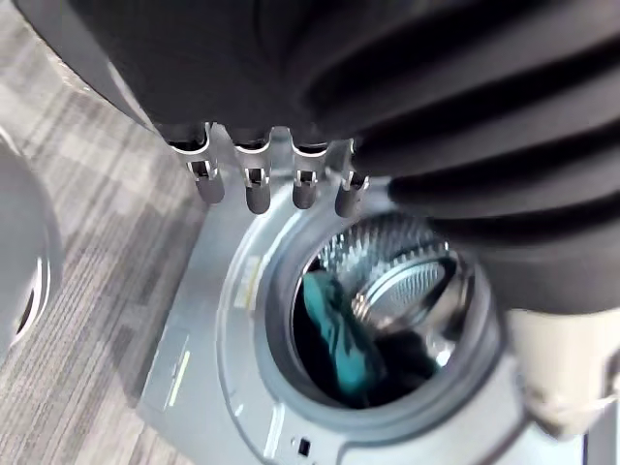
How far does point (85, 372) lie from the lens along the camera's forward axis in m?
0.50

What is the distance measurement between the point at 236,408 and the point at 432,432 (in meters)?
0.28

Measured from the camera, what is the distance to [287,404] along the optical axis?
37.8cm

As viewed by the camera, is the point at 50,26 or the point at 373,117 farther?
the point at 50,26

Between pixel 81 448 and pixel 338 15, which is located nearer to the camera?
pixel 338 15

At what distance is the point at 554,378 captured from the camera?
0.11 meters

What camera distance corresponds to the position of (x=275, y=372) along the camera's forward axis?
0.42 metres

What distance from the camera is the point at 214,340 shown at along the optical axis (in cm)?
49.2

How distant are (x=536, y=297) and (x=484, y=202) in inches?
1.78

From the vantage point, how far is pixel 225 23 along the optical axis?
0.06m

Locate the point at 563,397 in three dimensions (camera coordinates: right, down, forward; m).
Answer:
(0.093, 0.059, 0.111)

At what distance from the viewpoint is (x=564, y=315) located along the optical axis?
8.8 centimetres

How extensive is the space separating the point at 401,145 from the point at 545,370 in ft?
0.34

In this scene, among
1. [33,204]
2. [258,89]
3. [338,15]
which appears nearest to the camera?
[338,15]

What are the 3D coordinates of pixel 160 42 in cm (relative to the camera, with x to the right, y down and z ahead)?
(-3.4, -4.4, 6.4)

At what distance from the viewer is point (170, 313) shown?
1.945 ft

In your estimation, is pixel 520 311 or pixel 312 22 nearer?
pixel 312 22

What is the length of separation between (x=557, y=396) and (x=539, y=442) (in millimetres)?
135

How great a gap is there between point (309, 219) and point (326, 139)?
0.42m

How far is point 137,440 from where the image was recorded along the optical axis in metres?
0.54

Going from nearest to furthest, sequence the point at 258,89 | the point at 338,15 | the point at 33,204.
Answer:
the point at 338,15, the point at 258,89, the point at 33,204

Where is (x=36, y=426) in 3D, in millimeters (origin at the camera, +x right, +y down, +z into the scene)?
(-445, 292, 453)

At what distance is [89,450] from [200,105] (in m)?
0.67
